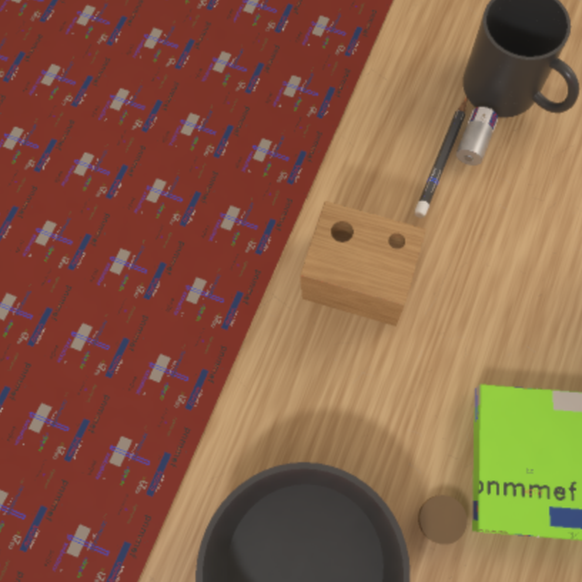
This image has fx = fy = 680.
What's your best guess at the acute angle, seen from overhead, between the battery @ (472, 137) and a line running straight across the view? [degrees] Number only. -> 67
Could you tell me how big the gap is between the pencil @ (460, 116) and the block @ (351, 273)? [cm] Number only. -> 3.9
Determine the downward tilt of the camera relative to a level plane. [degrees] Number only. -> 72
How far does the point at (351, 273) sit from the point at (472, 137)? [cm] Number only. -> 19.6
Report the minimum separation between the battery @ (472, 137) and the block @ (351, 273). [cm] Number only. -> 10.8
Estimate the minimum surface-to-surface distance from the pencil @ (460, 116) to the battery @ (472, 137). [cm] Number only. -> 0.7
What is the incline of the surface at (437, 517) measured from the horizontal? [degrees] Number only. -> 0
